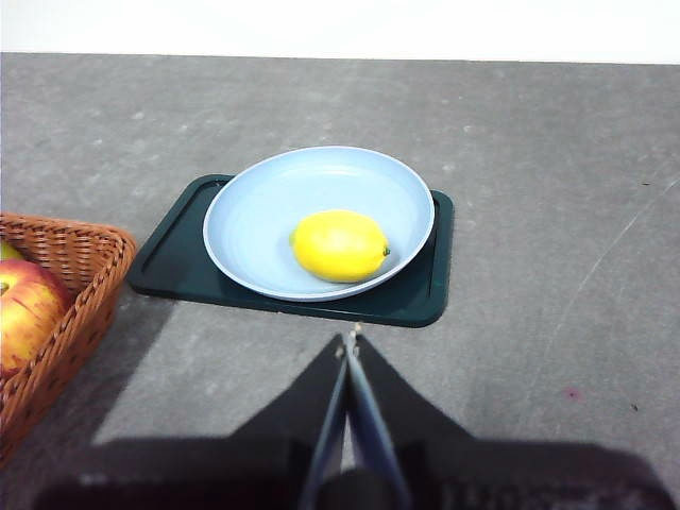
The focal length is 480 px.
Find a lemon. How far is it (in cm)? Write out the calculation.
Location: (340, 245)
Endpoints: (291, 246), (388, 246)
Apparent size = 388 - 291 = 97 px
Real size ≈ 7.3 cm
Depth = focal length * real size / apparent size = 480 * 7.3 / 97 = 36.1 cm
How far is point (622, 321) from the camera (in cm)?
34.8
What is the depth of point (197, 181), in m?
0.491
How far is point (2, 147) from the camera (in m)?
0.585
